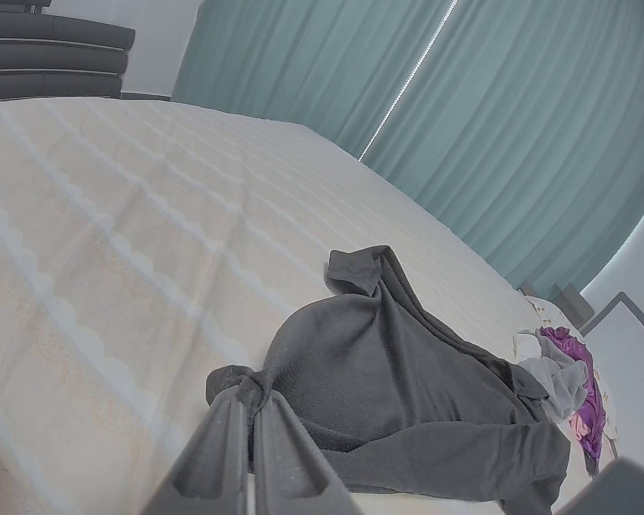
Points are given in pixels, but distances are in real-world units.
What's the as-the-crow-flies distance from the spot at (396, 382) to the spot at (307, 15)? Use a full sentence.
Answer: distance from the spot at (396, 382) to the spot at (307, 15) is roughly 197.9 centimeters
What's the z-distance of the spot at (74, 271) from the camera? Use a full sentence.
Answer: The distance from the camera to the spot at (74, 271) is 14.0 centimeters.
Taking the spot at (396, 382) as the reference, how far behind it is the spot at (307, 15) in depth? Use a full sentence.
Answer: Relative to the camera, the spot at (307, 15) is deeper than the spot at (396, 382) by 111.0 centimeters.
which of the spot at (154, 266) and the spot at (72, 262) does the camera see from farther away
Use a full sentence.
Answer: Checking the spot at (154, 266) against the spot at (72, 262), the farther from the camera turns out to be the spot at (154, 266).
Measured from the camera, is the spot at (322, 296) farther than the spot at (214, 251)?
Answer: yes
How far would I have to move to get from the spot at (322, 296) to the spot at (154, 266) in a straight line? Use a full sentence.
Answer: Taking depth into account, the spot at (322, 296) and the spot at (154, 266) are 17.7 centimeters apart.
